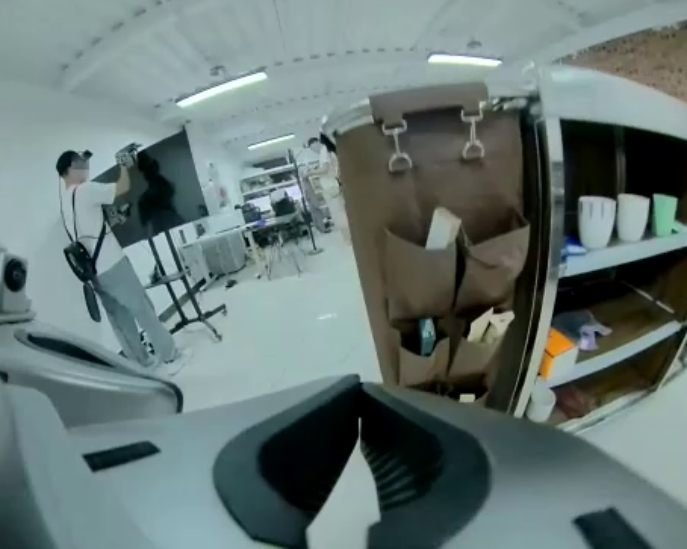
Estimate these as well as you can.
**Need depth of point (x=253, y=383) from the camera. I need it in m. Tell me briefly.**
1.27 meters, roughly.

**So how far away from us is the pockets at (x=450, y=283) in this picture? I need it in m. Tell me briefly.**
0.31 meters.

**Which is closest to the camera between point (x=292, y=73) and point (x=550, y=336)? Answer in a sentence.**
Point (x=550, y=336) is nearer.

**What's the length of the vector from point (x=253, y=383) to the pockets at (x=450, y=283)? I need it in m. Tell me briefly.**
1.36 meters or so.

**Camera-to-point (x=472, y=186) range? I need it in m. Answer in a sentence.**
It's roughly 0.28 meters from the lens.

**So which is further, point (x=189, y=381) or point (x=351, y=56)? Answer in a sentence.**
My answer is point (x=351, y=56).

**distance from camera to point (x=288, y=61)? I need it in m. Answer in a sentence.**
I'd say 2.42 meters.

